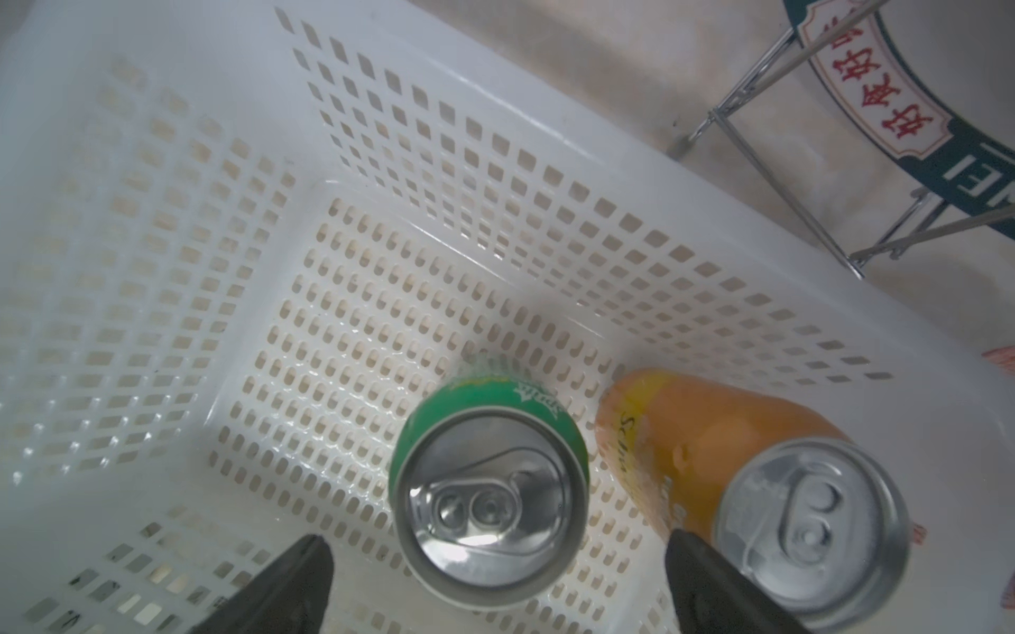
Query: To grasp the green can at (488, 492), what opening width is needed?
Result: 5.8 cm
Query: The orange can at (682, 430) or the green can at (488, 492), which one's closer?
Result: the green can
